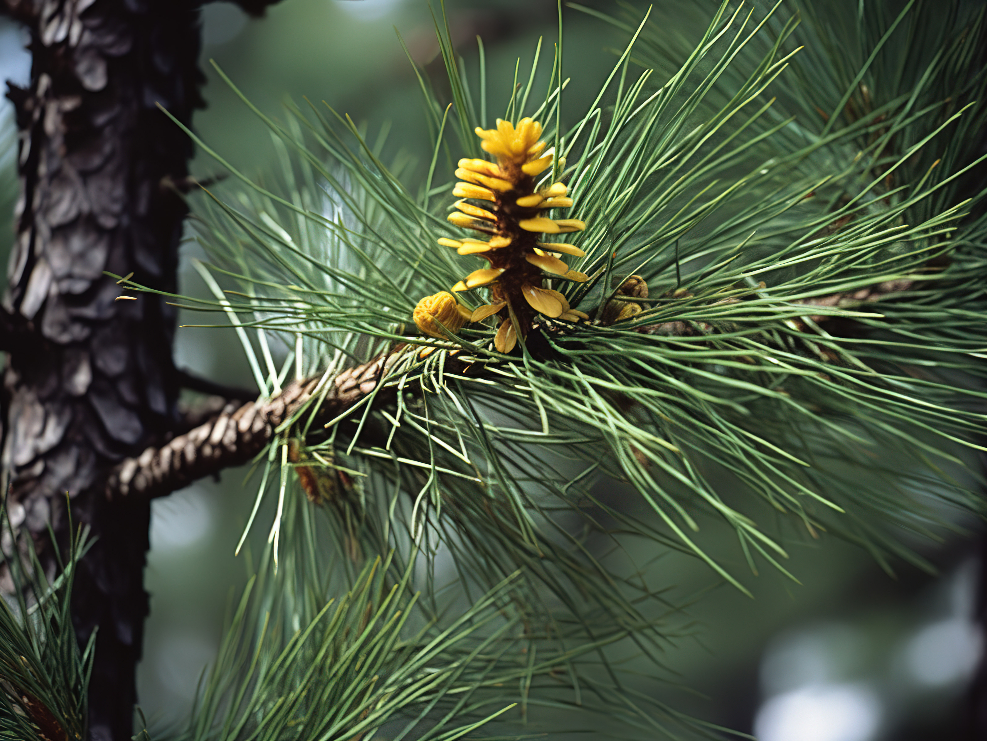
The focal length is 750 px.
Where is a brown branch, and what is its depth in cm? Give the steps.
Position in the image: (343, 393)
Edge pixels: (117, 466), (908, 285)
Size in the image = √((908 - 117)² + (466 - 285)²) = 811 px
Real size ≈ 22.0 cm
Depth = focal length × real size / size in the image = 750 × 22.0 / 811 = 20.3 cm
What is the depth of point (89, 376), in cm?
22.8
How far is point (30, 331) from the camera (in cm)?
22.7
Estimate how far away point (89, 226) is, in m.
0.233
